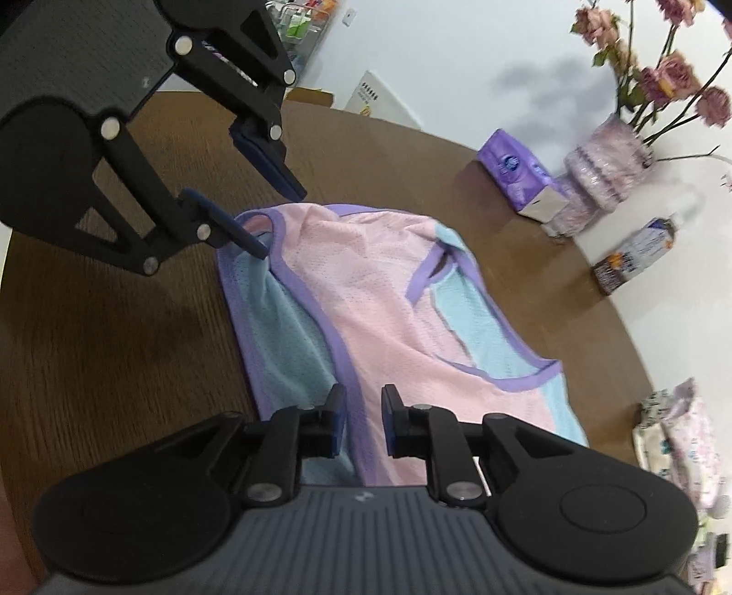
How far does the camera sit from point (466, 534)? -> Close to 4.2cm.
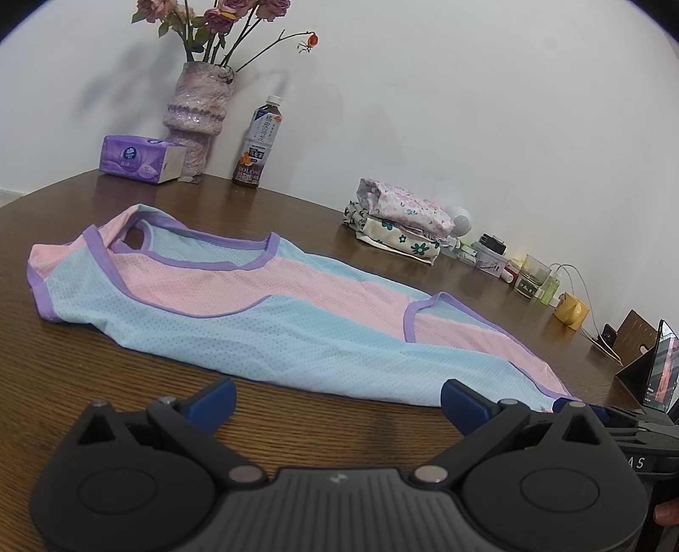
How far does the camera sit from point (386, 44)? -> Close to 55.7cm.
